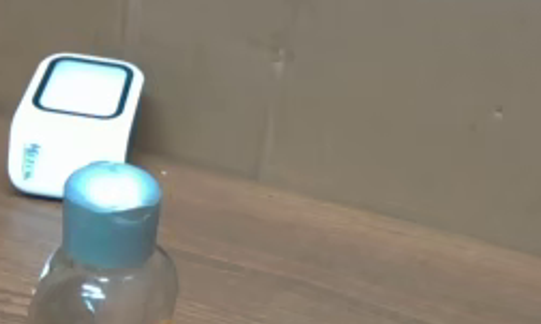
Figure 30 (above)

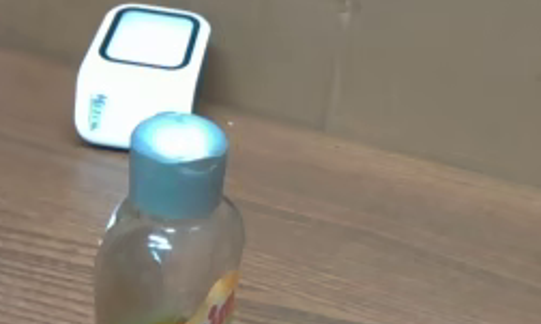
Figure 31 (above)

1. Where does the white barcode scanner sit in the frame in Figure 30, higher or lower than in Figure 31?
lower
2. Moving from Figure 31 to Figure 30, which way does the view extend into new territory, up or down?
up
